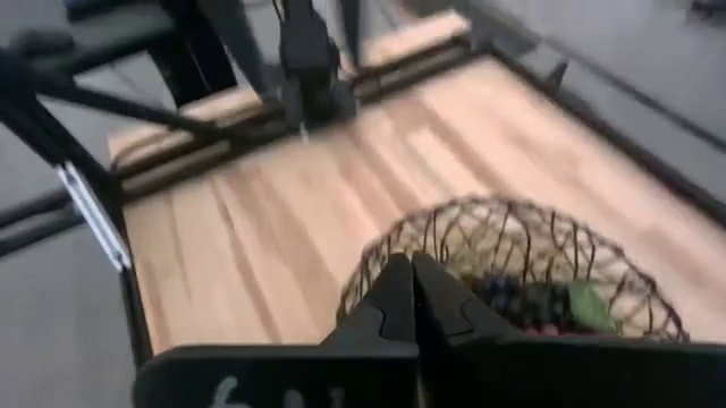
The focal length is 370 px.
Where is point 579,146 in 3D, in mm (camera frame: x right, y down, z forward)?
(342, -99, 591)

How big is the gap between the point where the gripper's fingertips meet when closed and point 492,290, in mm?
329

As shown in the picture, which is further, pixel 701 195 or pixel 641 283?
pixel 701 195

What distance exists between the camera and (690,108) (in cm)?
183.5

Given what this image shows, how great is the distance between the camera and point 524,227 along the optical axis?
1.387 feet

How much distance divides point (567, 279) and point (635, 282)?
2.74 inches

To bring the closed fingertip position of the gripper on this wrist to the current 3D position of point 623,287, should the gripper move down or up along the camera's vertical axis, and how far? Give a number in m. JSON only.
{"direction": "down", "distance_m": 0.061}

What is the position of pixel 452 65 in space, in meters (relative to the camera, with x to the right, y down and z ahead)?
(0.168, -0.285, 0.734)

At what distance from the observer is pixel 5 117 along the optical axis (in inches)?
15.76

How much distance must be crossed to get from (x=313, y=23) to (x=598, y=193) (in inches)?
18.93

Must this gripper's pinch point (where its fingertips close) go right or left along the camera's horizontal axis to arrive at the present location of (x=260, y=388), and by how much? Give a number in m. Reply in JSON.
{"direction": "left", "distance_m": 0.021}

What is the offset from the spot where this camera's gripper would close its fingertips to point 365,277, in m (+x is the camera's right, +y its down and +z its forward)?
(-0.013, 0.054, 0.275)

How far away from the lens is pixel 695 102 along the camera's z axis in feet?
6.101

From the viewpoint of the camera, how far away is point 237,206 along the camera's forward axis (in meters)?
0.556

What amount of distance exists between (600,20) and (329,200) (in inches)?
104.82

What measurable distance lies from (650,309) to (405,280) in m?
0.371

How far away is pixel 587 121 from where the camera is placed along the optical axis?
0.617 meters

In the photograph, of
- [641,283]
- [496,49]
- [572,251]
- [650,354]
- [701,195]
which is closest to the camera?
[650,354]

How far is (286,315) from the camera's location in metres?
0.455

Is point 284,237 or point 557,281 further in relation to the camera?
point 284,237

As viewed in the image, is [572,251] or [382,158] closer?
[572,251]

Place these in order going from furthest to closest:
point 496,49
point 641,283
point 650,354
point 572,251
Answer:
point 496,49, point 572,251, point 641,283, point 650,354

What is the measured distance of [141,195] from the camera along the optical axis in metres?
0.572

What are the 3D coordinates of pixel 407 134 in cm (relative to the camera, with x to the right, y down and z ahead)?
(6.8, -12.6, 63.1)

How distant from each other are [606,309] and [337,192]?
1.213 feet

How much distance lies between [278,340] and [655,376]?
0.446 m

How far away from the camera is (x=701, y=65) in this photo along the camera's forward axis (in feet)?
6.657
